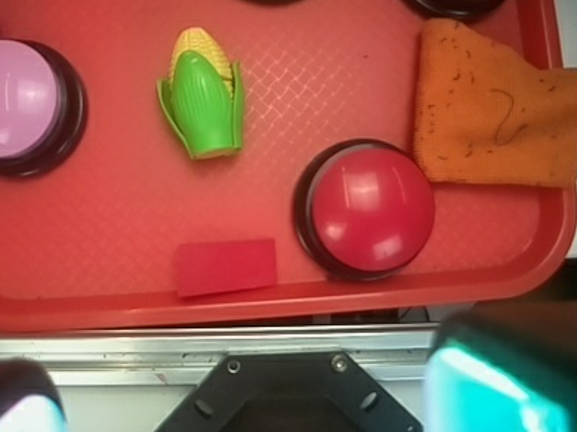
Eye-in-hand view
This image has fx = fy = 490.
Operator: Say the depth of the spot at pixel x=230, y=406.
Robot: 0.257 m from the camera.
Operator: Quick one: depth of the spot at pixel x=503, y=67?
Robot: It's about 0.298 m away.
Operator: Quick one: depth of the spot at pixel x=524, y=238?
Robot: 0.318 m, roughly.
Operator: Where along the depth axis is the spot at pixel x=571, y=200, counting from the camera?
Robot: Maybe 0.308 m.
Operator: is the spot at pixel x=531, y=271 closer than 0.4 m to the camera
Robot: yes
